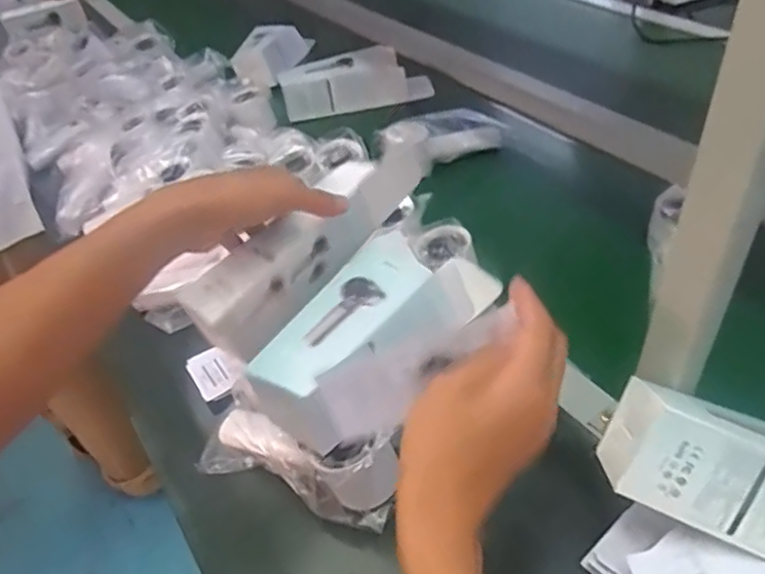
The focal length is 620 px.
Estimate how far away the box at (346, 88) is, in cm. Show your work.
Opposite edges: (286, 112), (430, 81)
Real size ≈ 23.2 cm
Size in pixels = √((430 − 286)² + (112 − 81)²) = 147 px
Depth = focal length × real size / size in pixels = 620 × 23.2 / 147 = 97.9 cm
